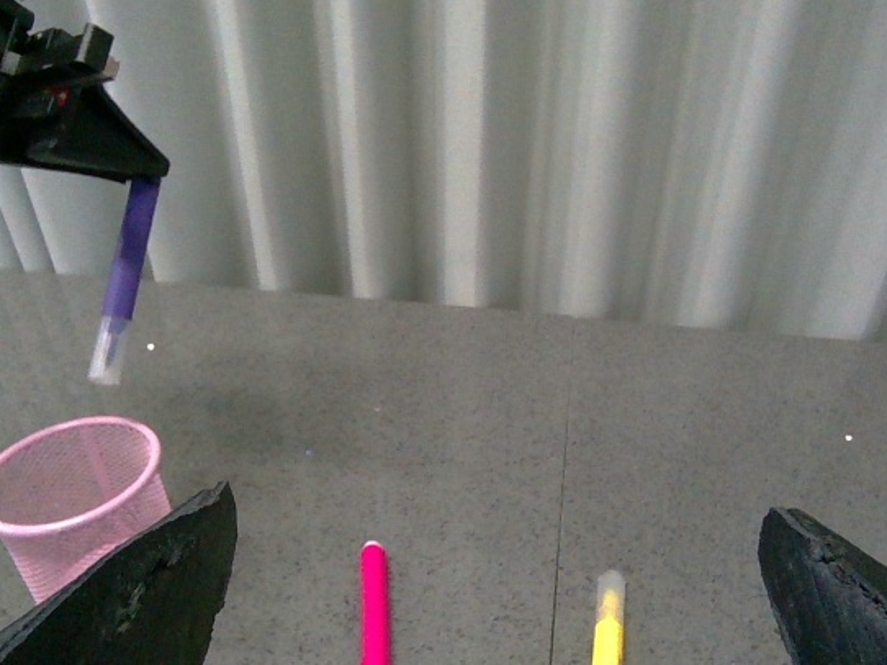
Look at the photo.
Input: To move the cup farther from the middle of the picture, which way would it have to go, right or left?
Output: left
Input: If this photo were mirrored top-to-bottom, would the pink pen located at (x=375, y=664) appear on the left or right of the cup?
Output: right
Input: Shifting the gripper to the camera's left: is that moving closer to the pink pen located at (x=375, y=664)?
Output: yes
Input: Which way should the purple pen located at (x=121, y=292) be pushed to move it toward the middle of the photo, left or right?
Output: right
